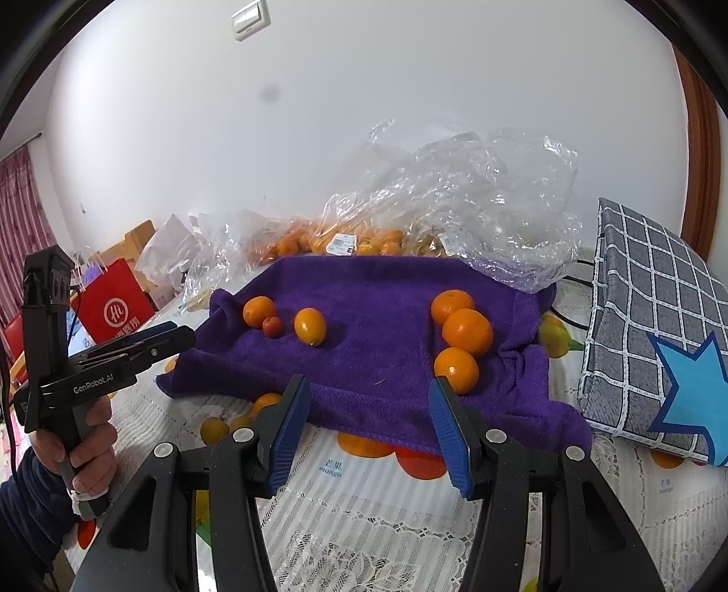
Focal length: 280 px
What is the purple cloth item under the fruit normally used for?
A towel is normally used for drying things.
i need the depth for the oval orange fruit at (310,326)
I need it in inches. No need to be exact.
10 inches.
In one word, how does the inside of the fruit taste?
Can't tell.
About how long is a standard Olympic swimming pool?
A standard Olympic swimming pool is 50 metres long.
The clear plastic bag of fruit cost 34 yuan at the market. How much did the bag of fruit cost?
34 yuan
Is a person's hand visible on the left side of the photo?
Yes, a hand is holding a black device on the left.
